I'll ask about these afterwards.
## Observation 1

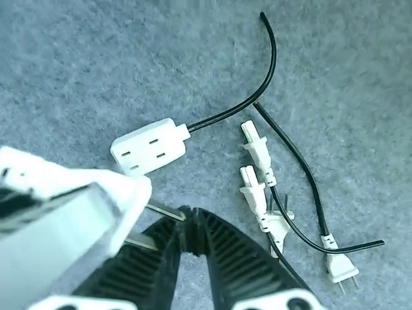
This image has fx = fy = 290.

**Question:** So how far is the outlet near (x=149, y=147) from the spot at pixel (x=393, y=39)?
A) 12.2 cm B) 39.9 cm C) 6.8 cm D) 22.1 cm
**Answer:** D) 22.1 cm

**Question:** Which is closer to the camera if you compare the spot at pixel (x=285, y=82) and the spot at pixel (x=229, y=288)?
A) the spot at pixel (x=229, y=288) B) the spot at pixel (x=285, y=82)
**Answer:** A) the spot at pixel (x=229, y=288)

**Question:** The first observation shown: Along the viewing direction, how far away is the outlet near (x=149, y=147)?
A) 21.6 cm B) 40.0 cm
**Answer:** A) 21.6 cm

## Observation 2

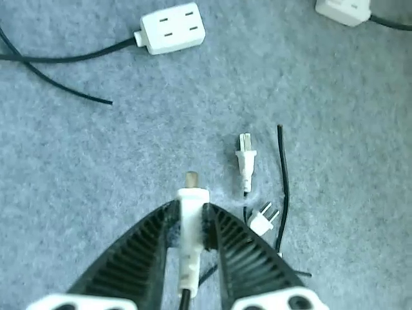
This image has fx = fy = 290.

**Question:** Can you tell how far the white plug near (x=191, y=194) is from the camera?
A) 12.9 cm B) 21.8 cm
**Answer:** A) 12.9 cm

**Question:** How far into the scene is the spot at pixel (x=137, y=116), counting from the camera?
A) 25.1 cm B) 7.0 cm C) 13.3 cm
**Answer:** A) 25.1 cm

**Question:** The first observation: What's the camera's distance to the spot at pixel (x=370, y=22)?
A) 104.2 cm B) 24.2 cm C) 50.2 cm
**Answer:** B) 24.2 cm

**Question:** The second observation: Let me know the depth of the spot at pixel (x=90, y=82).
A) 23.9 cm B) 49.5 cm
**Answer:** A) 23.9 cm

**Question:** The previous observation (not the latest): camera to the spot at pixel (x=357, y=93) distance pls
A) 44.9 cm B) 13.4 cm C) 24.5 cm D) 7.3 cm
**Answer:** C) 24.5 cm

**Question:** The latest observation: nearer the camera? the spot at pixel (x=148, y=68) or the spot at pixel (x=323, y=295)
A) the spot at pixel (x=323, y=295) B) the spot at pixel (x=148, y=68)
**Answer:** B) the spot at pixel (x=148, y=68)

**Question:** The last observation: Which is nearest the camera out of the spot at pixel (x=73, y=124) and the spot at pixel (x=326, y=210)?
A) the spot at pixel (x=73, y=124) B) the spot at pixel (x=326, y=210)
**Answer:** A) the spot at pixel (x=73, y=124)

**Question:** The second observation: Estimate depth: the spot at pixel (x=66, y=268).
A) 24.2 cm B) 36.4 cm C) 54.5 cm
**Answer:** A) 24.2 cm

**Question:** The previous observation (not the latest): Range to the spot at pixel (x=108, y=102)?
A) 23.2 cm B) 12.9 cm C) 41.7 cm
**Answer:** A) 23.2 cm

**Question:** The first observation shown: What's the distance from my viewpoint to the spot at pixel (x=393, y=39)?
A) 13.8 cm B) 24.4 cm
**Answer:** B) 24.4 cm

